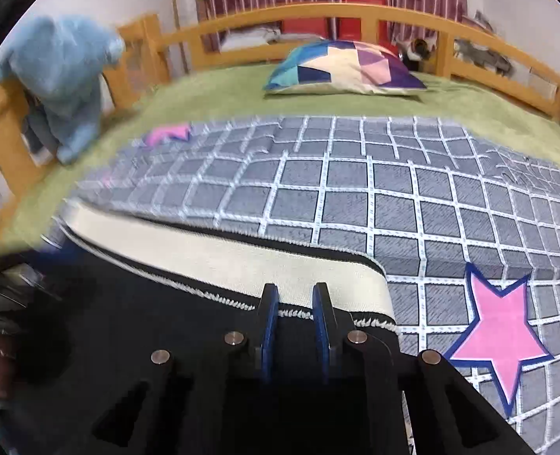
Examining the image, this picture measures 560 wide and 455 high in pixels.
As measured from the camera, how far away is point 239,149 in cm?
30.9

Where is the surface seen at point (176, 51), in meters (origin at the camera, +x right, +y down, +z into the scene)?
(-0.466, -0.767, 0.781)

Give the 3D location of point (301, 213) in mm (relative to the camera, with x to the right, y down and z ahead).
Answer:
(18, -12, 201)

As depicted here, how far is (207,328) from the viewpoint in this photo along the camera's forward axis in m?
0.11

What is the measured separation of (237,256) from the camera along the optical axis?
139 millimetres

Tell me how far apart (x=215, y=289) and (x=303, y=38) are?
5.751 ft

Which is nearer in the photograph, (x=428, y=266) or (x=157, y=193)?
(x=428, y=266)

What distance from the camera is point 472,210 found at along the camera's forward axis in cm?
17.9

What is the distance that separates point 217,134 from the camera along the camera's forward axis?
35.6cm

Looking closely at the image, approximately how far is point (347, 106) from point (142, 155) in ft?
1.27

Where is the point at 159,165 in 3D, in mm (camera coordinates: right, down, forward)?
(-161, -82, 287)

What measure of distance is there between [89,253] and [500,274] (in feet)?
1.14

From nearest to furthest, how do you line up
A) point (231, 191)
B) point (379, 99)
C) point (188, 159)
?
point (231, 191) < point (188, 159) < point (379, 99)

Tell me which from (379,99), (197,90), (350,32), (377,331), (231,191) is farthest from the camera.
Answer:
(350,32)

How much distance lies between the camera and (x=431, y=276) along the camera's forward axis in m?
0.15

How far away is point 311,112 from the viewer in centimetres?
40.1

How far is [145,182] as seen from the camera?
270 millimetres

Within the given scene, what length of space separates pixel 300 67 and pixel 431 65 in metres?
1.26

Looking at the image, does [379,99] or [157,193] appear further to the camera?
[379,99]

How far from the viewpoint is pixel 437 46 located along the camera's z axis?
20.43 inches

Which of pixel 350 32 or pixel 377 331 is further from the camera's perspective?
pixel 350 32

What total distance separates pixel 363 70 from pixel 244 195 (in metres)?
0.44

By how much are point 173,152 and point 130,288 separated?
26.7 cm
